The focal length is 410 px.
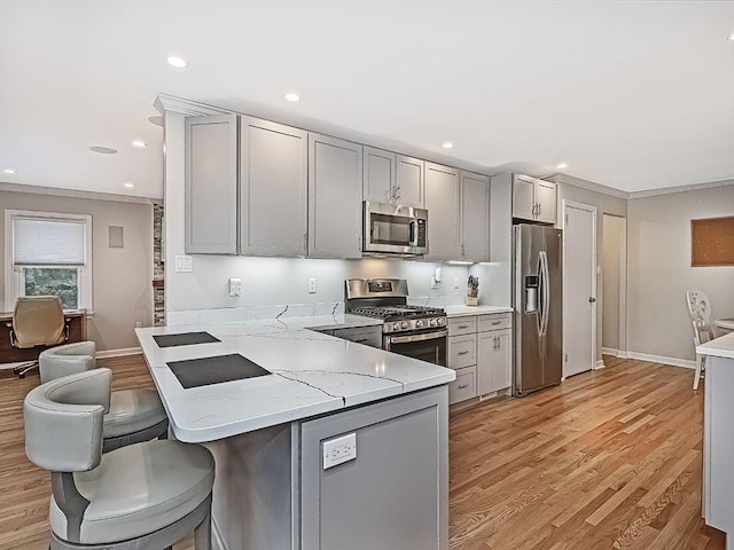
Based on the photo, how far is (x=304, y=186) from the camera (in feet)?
10.3

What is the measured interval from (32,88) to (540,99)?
3.28 metres

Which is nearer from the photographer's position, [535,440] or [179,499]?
[179,499]

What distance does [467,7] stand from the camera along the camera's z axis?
1.78m

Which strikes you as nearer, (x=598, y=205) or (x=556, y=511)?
(x=556, y=511)

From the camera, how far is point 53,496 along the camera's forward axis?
1.13m

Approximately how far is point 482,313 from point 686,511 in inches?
81.3

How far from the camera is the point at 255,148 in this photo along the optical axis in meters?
2.89

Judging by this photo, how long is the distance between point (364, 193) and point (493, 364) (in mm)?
2135

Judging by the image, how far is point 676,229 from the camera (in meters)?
5.45

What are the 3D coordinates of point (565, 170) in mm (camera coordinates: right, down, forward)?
(2190, -1155, 4520)

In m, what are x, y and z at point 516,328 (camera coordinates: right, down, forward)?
(1.55, 0.55, 4.26)

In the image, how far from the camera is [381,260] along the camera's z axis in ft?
13.2

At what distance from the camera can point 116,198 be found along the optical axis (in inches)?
239

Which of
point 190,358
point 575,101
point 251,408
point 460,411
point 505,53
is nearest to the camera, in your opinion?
point 251,408

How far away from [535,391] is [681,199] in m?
3.43

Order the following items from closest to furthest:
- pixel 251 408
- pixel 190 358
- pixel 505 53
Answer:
pixel 251 408 < pixel 190 358 < pixel 505 53

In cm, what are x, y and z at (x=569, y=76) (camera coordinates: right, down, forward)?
(118, -116, 239)

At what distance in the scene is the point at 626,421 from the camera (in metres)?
3.52

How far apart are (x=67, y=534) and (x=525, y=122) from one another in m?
3.40

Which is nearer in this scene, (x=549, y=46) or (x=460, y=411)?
(x=549, y=46)

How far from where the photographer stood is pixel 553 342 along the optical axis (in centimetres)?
450

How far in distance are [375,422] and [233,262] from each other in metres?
2.16
